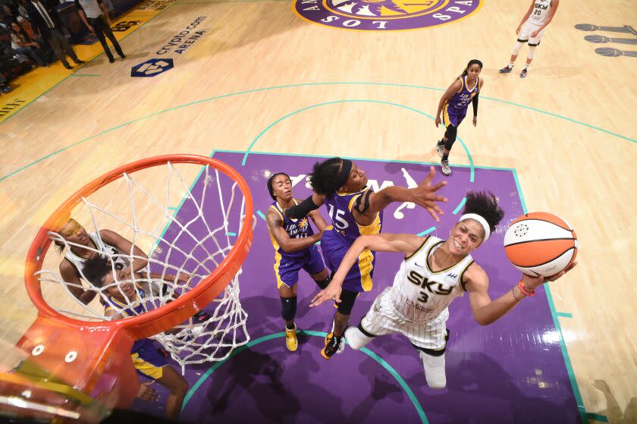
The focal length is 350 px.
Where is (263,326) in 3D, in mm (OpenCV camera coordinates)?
(-539, 1122, 3457)

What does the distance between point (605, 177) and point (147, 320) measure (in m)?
5.70

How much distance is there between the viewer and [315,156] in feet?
17.7

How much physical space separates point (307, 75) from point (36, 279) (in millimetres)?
6449

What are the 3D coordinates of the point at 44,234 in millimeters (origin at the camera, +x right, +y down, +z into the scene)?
(-1834, 152, 2361)

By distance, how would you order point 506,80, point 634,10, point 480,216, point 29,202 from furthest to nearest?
1. point 634,10
2. point 506,80
3. point 29,202
4. point 480,216

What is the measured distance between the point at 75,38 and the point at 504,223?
1127 centimetres

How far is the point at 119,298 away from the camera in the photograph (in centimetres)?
259

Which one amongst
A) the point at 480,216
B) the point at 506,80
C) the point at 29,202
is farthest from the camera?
the point at 506,80

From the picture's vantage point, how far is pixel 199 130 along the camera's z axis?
6203mm

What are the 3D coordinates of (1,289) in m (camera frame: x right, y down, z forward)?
(-1.92, 0.47, 2.14)

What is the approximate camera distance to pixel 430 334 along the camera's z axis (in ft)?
8.54

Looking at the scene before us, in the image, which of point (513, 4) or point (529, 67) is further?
point (513, 4)

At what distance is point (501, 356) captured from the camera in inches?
124

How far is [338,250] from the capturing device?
111 inches

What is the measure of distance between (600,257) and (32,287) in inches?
201

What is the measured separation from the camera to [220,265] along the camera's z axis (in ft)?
6.93

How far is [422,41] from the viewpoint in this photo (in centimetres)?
842

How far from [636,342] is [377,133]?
4076 mm

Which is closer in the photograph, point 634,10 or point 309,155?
point 309,155

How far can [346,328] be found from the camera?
3076 millimetres

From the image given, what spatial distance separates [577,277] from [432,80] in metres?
4.68

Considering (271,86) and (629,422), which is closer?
(629,422)
